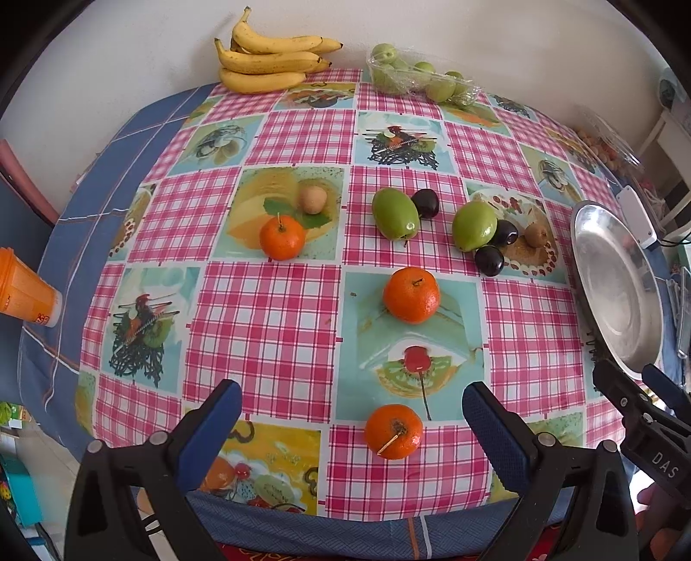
**If objects are stored in an array ordered by image column, with index 0 at the left, which gets index 0: the small orange seen at (x=411, y=291) or the brown kiwi-like fruit seen at (x=536, y=232)?**
the small orange

**If you subtract the horizontal image position of the brown kiwi-like fruit seen at (x=536, y=232) from that of the small orange seen at (x=411, y=291), measured from the left edge, is the result positive?**
no

